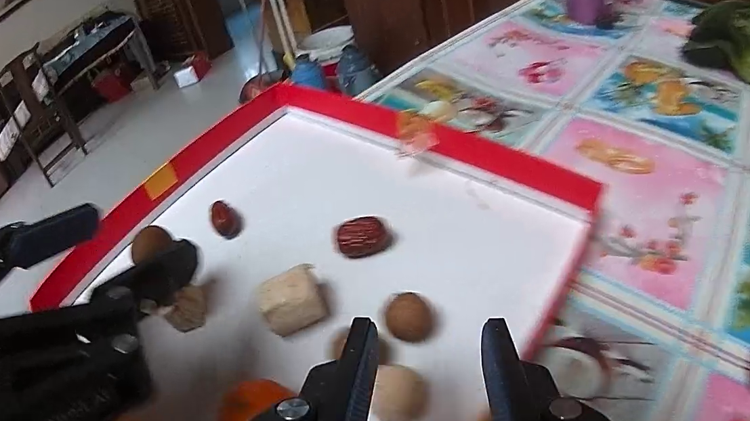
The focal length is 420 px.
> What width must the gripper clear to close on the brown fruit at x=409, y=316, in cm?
About 2.3 centimetres.
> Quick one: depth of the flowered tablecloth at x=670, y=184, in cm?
About 23.0 centimetres.
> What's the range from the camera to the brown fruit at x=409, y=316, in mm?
About 166 millimetres.
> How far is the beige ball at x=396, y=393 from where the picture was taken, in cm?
About 14.8 centimetres.
